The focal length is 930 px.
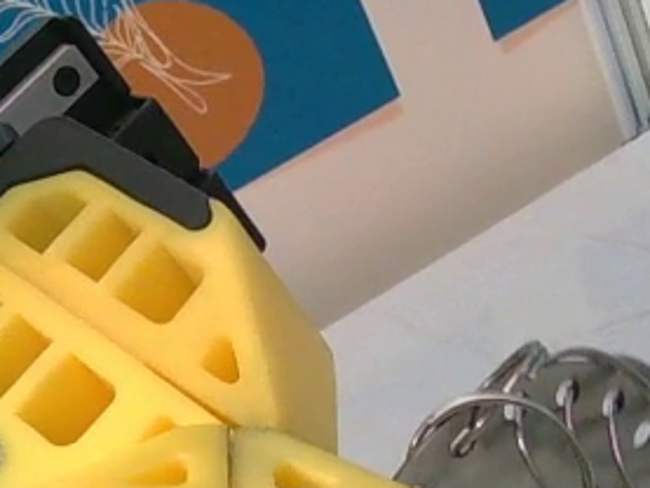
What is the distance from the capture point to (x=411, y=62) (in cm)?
86.3

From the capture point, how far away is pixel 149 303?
0.127 m

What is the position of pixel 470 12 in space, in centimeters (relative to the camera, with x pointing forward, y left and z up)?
(87.1, -13.6, 21.8)

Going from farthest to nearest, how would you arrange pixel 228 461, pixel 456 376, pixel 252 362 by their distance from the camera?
1. pixel 456 376
2. pixel 252 362
3. pixel 228 461

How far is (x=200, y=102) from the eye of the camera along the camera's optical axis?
795 mm

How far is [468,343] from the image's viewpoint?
74.1 centimetres

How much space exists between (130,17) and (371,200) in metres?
0.290

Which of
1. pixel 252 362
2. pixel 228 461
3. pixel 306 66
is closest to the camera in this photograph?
pixel 228 461

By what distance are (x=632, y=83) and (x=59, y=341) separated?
904 millimetres

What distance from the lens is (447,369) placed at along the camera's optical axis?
0.723 meters

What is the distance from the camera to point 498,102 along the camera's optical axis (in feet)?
2.992

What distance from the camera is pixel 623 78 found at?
943mm

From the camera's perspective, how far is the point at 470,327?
2.484 feet

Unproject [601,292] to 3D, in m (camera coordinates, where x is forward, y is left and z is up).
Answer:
(0.733, -0.208, -0.034)

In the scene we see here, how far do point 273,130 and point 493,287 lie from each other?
23.4 centimetres

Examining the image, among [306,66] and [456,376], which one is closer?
[456,376]

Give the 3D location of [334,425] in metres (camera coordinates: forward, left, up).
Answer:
(0.128, -0.001, -0.024)

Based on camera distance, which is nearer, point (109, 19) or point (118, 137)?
point (118, 137)

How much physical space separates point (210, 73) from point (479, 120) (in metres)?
0.278

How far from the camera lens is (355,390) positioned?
743mm

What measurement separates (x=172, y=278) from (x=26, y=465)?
3.1 centimetres

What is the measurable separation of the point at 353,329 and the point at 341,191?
0.136 meters

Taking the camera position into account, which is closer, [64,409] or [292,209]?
[64,409]
